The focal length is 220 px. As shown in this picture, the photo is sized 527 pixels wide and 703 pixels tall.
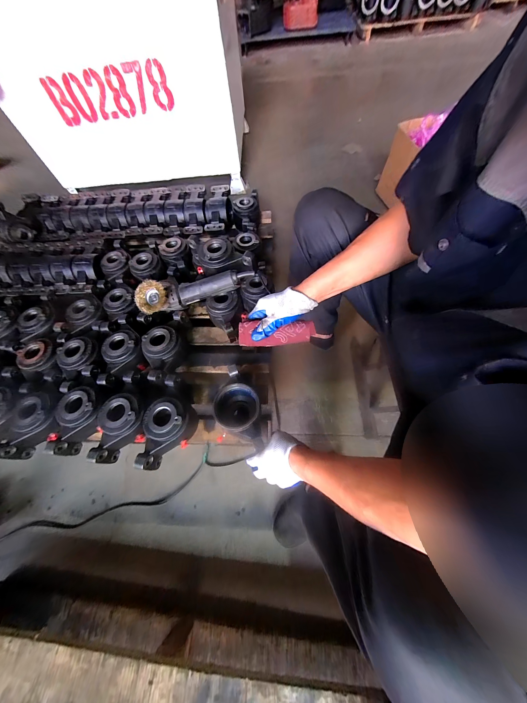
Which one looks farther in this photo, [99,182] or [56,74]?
[99,182]

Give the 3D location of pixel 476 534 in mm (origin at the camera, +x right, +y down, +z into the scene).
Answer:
(151, 130, 160)

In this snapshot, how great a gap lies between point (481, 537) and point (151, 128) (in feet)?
5.466

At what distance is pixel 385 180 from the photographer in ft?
3.923

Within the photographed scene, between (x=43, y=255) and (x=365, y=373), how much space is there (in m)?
1.252

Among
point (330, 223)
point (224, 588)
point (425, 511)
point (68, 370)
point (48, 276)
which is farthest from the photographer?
point (48, 276)

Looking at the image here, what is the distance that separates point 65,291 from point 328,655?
4.124 ft

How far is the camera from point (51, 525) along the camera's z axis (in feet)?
2.064

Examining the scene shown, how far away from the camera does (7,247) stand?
0.887 m

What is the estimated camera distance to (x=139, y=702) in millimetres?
400

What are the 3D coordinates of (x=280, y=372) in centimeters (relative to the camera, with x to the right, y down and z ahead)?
(6.0, 7.2, 78.3)

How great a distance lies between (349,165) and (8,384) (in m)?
1.913

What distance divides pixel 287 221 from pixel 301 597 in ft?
4.396

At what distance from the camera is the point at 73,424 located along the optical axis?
560mm

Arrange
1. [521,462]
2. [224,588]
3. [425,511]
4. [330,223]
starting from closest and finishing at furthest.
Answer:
[521,462]
[425,511]
[330,223]
[224,588]

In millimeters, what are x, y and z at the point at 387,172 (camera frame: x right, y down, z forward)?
(642, -924, 1163)

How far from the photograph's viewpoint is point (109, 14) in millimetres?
774

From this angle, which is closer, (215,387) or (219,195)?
(215,387)

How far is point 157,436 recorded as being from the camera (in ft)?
1.733

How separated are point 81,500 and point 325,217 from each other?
3.201 feet

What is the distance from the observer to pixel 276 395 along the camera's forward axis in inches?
29.59

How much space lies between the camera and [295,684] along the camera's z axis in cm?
40.0

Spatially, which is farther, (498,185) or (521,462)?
(498,185)
